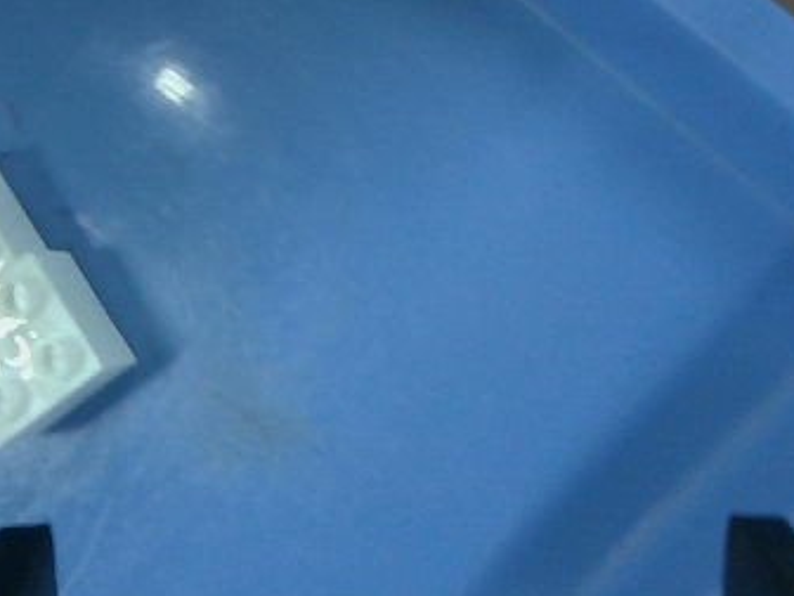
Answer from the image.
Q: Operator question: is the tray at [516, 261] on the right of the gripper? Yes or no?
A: Yes.
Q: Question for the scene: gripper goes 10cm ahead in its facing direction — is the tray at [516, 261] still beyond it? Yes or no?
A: No.
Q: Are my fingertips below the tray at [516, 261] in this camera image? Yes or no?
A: Yes.
